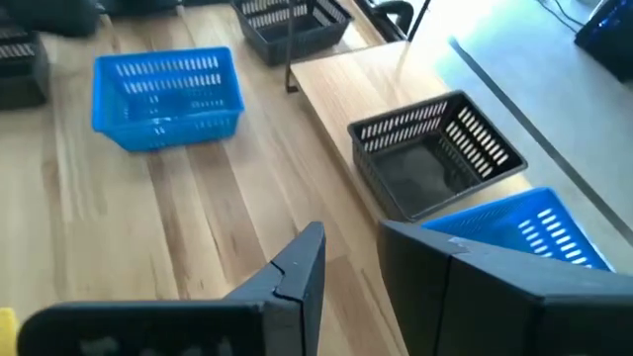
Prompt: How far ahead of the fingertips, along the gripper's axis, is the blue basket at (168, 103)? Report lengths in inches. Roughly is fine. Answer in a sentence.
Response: The approach-axis offset between the TCP and the blue basket at (168, 103) is 13 in.

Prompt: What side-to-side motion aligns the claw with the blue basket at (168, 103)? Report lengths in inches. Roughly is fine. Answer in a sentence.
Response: The left/right displacement of the blue basket at (168, 103) relative to the tool tip is 8 in to the left.

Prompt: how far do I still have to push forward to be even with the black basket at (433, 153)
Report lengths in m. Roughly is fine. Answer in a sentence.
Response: Along the gripper's pointing direction, the black basket at (433, 153) lies ahead of the fingertips by 0.29 m.

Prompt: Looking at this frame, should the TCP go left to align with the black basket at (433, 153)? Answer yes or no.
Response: No

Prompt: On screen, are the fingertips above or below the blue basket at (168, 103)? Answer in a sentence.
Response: In the picture, the fingertips are below the blue basket at (168, 103).

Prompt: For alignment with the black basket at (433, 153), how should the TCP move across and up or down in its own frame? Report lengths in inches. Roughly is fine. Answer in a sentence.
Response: Aligning the claw with the black basket at (433, 153) in gripper coordinates takes 5 in to the right and 2 in down.

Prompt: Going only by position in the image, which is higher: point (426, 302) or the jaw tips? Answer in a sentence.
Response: The jaw tips are higher in the image.

